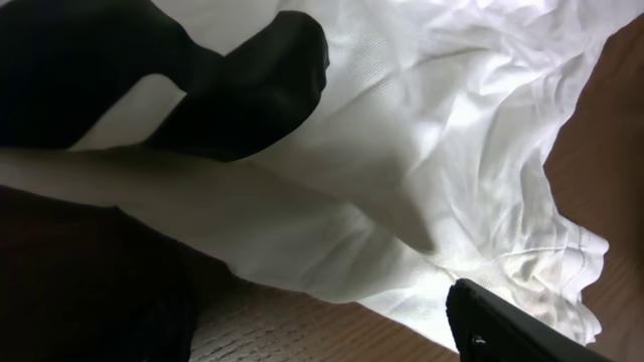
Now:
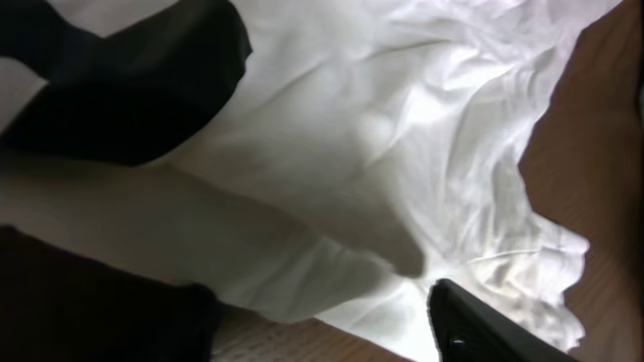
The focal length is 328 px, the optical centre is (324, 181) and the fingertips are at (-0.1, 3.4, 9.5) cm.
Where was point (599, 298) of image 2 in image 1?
[615, 298]
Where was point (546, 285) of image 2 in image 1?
[567, 282]
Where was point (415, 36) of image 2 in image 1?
[454, 44]
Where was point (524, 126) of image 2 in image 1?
[551, 129]
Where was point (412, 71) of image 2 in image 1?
[456, 80]
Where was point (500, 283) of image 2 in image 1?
[526, 277]
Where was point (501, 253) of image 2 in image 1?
[528, 250]
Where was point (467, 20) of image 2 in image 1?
[500, 27]
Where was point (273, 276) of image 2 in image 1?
[321, 263]
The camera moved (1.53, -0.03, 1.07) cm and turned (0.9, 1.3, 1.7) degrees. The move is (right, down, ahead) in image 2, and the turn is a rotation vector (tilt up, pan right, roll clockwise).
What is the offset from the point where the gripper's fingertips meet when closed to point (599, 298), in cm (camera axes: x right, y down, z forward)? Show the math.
Same point in image 1: (615, 298)
Lens distortion: small
Without the rotation = (615, 298) rotated by (-0.9, -1.3, -1.7) degrees = (607, 293)
Disparity in x = 607 - 599 = 8 px, too small to triangulate
Estimated depth ~ 22.7 cm
Right of the camera ~ 19.3 cm
Down from the camera ~ 8.2 cm
Offset = (right, down, depth) - fingertips = (19.3, 8.2, 22.7) - (-0.1, 3.4, 9.5) = (19.4, 4.8, 13.2) cm
Between the fingers? no
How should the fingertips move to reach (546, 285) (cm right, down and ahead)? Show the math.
Same point in image 1: (567, 282)
Lens distortion: small
Without the rotation = (567, 282) rotated by (-0.9, -1.3, -1.7) degrees = (560, 279)
Disparity in x = 560 - 546 = 14 px
Pixels from centre = 560 - 324 = 236 px
Depth = (focal length * move right - pixels from centre * move ahead) / disparity = (328 * 1.53 - 236 * 1.07) / 14 = (501.84 - 252.52) / 14 = 249.32 / 14 = 17.8 cm
Right of the camera ~ 12.2 cm
Down from the camera ~ 5.7 cm
Offset = (right, down, depth) - fingertips = (12.2, 5.7, 17.8) - (-0.1, 3.4, 9.5) = (12.3, 2.3, 8.3) cm
Between the fingers? no
